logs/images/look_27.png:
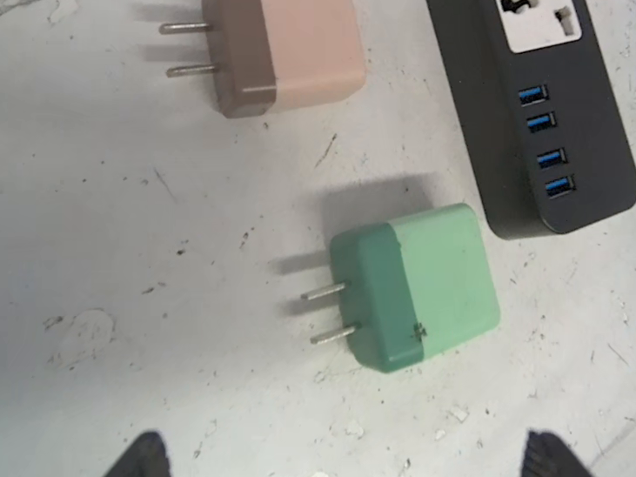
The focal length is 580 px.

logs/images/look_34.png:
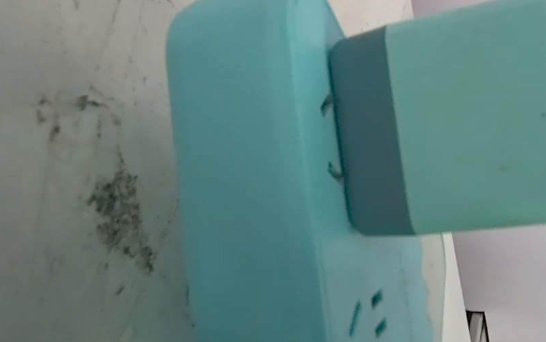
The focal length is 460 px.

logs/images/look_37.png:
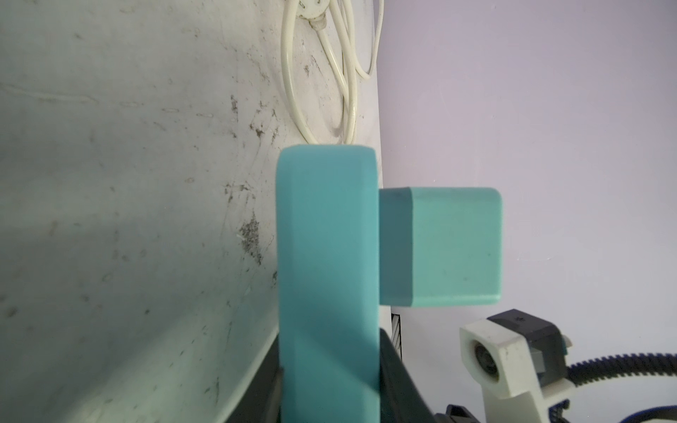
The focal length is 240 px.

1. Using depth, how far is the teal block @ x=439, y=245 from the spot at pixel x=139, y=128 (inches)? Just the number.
4.6
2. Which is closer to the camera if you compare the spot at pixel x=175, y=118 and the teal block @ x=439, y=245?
teal block @ x=439, y=245
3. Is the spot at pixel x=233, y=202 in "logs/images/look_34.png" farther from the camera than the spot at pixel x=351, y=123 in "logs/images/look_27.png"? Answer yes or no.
No
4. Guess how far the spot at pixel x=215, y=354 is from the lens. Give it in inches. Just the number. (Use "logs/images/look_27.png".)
7.6
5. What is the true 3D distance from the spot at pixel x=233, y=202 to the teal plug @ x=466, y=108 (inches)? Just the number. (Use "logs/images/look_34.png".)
1.8
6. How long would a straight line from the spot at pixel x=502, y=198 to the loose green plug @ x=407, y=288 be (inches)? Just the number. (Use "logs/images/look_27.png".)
2.2
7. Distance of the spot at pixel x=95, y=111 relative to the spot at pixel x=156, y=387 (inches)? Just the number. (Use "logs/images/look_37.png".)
3.9
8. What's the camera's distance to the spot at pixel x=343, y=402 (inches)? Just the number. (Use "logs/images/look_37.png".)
2.7
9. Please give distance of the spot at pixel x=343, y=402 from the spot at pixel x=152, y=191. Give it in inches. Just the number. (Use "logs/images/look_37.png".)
3.9
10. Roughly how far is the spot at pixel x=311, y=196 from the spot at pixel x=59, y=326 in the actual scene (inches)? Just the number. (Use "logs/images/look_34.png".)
2.6
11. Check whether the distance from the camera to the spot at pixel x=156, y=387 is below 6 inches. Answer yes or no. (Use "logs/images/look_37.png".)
Yes
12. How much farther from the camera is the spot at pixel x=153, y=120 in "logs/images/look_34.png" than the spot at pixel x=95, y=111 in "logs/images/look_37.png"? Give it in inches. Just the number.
2.2
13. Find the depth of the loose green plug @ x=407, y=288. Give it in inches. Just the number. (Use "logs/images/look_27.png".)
7.3
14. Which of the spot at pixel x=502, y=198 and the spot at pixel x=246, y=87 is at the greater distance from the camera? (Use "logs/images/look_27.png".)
spot at pixel x=502, y=198
